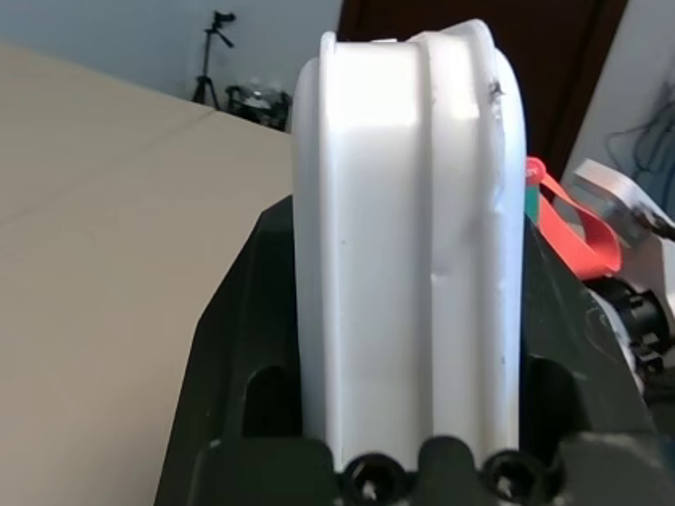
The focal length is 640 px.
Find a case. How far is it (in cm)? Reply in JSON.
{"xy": [414, 199], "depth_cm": 7.5}
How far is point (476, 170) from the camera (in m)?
0.07
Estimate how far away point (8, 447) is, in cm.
38.5
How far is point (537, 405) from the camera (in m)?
0.08
